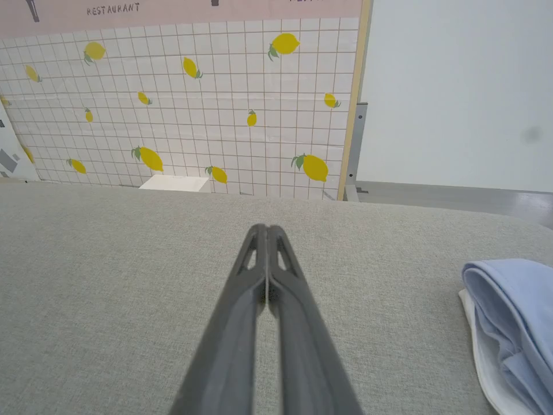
How much distance separates the camera from pixel (371, 174)? (in centimeters) Leave out the unit.
Answer:
110.6
How far back from the lens is pixel (83, 55)? (in centimeters) Leave out the unit.
Answer:
85.5
Give an estimate of the distance between pixel (371, 174) and pixel (526, 196). (in centimeters) Leave out the unit.
Answer:
54.8
Say whether pixel (182, 180) is located less than 55 centimeters from the camera that shot this. Write 1 for yes and 0 for no.
Answer:
0
Which is nearer to the camera, would you say: pixel (526, 196) or pixel (139, 83)?
Answer:
pixel (139, 83)
Say whether pixel (153, 392) sits closer to the lens than pixel (178, 174) does. Write 1 for yes and 0 for no.
Answer:
1
